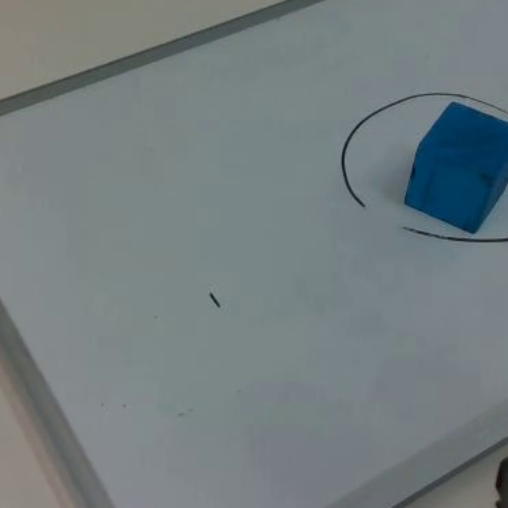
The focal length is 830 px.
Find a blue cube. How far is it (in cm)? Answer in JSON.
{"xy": [465, 166], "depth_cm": 48.6}
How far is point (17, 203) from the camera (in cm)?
53.9
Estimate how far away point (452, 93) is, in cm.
60.5
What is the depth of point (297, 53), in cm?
63.9
